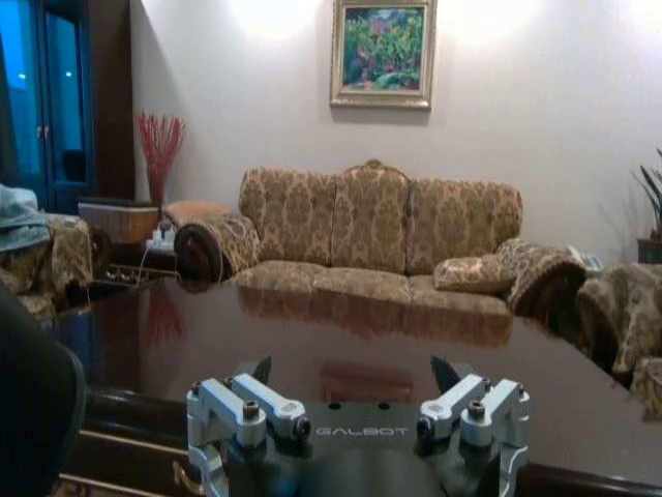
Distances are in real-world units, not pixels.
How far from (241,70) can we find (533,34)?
7.594 feet

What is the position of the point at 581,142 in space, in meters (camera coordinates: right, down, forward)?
(1.873, -0.621, 2.521)

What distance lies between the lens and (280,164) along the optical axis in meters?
2.88

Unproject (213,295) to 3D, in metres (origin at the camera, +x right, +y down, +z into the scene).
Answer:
(-0.515, 0.139, 1.428)

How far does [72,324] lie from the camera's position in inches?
40.88

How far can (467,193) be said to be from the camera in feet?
7.83

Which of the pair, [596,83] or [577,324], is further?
[596,83]

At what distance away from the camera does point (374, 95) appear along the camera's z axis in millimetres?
2715

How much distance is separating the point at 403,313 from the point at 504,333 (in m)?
0.37

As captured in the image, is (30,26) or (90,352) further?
(30,26)

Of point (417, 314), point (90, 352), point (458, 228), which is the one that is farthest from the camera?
point (458, 228)

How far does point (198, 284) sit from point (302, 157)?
59.57 inches

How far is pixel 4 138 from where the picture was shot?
2795mm

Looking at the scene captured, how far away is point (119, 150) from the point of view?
113.40 inches

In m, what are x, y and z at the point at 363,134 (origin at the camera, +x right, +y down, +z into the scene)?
(0.241, -0.729, 2.762)

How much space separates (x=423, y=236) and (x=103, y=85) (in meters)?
2.69

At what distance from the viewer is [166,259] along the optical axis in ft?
7.21

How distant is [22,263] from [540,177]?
3.22m

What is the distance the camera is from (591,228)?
2561 millimetres

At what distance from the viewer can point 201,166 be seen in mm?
2976

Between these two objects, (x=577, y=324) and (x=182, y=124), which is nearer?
(x=577, y=324)

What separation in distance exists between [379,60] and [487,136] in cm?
96.9

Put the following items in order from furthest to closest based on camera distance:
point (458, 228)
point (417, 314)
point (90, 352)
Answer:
point (458, 228) > point (417, 314) > point (90, 352)
